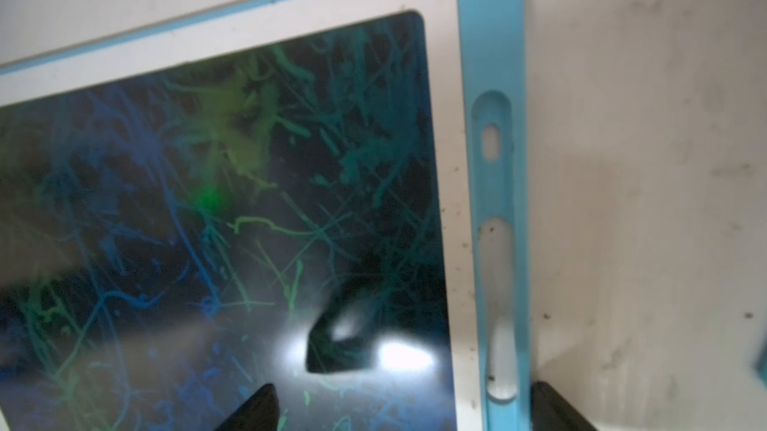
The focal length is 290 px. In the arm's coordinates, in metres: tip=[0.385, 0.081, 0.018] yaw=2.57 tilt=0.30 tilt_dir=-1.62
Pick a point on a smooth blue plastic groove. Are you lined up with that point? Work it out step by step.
Smooth blue plastic groove: pixel (491, 11)
Where the gripper would land: (398, 397)
Offset right in the image ≈ 0.023 m
Offset up in the image ≈ 0.108 m
Image right, in the arm's axes = (cos(yaw), sin(yaw)) = (cos(2.57), sin(2.57)) = (-0.841, 0.541)
Image up, in the arm's axes = (-sin(yaw), cos(yaw)) = (-0.541, -0.841)
Move = offset right × image right + offset up × image up = 0.023 × (-0.841, 0.541) + 0.108 × (-0.541, -0.841) = (-0.078, -0.078) m
Goal = tip + move = (0.385, 0.081) + (-0.078, -0.078) = (0.307, 0.003) m
Distance to move = √((-0.078)² + (-0.078)²) = 0.110 m
Lined up (within 0.02 m)? 0.110 ≥ 0.02, so no
